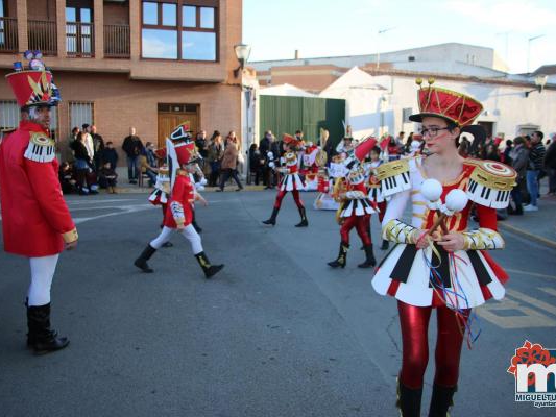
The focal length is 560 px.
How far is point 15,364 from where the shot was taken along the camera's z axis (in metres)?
4.54

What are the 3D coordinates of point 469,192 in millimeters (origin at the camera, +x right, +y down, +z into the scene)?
(1079, -91, 3175)

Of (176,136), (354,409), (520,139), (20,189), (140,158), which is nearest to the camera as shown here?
(354,409)

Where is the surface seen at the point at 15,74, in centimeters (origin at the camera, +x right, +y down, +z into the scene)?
(-214, -109, 457)

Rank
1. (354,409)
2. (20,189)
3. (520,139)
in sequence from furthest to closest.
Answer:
(520,139)
(20,189)
(354,409)

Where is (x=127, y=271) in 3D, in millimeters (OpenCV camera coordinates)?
(-2036, 855, 7631)

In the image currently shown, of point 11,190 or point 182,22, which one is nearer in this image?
point 11,190

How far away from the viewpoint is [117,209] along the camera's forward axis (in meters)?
13.9

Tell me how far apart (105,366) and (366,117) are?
26.3 meters

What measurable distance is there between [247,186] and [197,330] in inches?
609

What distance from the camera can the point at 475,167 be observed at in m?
3.25

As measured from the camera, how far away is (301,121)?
1083 inches

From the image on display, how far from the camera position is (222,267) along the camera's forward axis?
732 cm

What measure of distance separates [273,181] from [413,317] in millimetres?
17587

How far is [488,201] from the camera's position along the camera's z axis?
3146mm

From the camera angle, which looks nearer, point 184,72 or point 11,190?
point 11,190

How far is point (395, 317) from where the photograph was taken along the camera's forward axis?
5771mm

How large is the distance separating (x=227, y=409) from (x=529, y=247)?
798 cm

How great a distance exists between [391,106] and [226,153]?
13657mm

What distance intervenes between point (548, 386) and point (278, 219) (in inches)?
345

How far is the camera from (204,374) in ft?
14.2

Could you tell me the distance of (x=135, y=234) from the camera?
1043 centimetres

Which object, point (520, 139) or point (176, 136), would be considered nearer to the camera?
point (176, 136)
